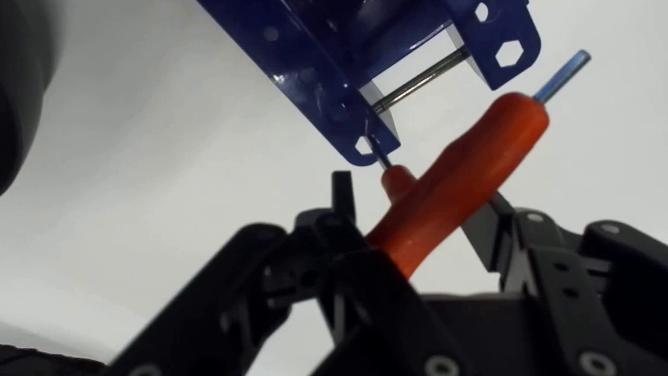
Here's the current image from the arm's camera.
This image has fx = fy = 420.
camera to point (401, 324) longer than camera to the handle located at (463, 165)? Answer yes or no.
no
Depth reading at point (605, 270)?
Around 11 cm.
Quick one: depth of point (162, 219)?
The depth is 35 cm.
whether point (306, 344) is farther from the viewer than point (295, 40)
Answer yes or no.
yes
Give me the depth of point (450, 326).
Its depth is about 9 cm.
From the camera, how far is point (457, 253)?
Looks like 38 cm.
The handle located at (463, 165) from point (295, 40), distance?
Close to 10 cm.
